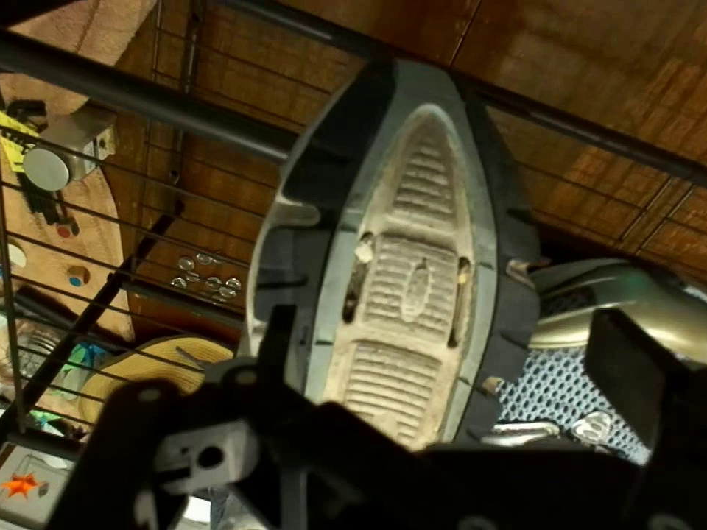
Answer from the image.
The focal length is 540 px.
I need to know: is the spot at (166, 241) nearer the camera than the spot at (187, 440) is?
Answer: No.
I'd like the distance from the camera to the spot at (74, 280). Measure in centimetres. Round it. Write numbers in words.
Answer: Sixty-nine centimetres.
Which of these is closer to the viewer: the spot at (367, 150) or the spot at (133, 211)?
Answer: The spot at (367, 150).
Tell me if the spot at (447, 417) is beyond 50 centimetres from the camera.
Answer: No.
